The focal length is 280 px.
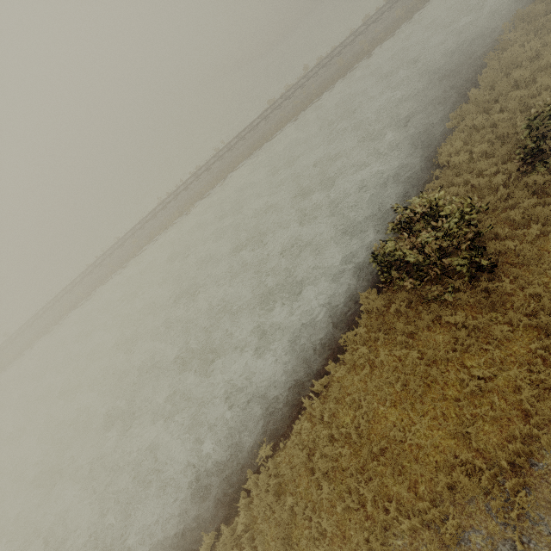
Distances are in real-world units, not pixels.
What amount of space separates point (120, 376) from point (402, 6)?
1374 inches

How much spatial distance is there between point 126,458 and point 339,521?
1004 centimetres

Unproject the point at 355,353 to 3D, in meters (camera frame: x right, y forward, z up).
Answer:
(2.46, 8.43, -2.38)

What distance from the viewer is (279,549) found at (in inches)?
263

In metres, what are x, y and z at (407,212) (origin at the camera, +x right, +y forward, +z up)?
(3.55, 7.40, 1.70)

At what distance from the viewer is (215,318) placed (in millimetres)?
14344

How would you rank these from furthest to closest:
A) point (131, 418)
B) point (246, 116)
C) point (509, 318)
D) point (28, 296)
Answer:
1. point (28, 296)
2. point (246, 116)
3. point (131, 418)
4. point (509, 318)

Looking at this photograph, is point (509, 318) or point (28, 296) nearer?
point (509, 318)

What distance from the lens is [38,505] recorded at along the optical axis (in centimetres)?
1365

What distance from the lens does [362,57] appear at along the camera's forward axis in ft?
76.3

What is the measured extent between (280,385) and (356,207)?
8730 mm

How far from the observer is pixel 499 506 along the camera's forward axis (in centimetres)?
535

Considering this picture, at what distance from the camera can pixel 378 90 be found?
736 inches

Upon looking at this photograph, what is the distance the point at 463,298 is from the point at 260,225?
1197 cm

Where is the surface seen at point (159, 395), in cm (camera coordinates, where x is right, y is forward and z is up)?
(-560, 1332, -581)

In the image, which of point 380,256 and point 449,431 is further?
point 380,256

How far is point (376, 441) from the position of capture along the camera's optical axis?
726 centimetres

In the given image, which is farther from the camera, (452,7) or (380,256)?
(452,7)

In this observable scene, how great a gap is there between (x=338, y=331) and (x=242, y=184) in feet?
54.1

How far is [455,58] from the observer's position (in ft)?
51.9

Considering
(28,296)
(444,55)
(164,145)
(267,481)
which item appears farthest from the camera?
(164,145)
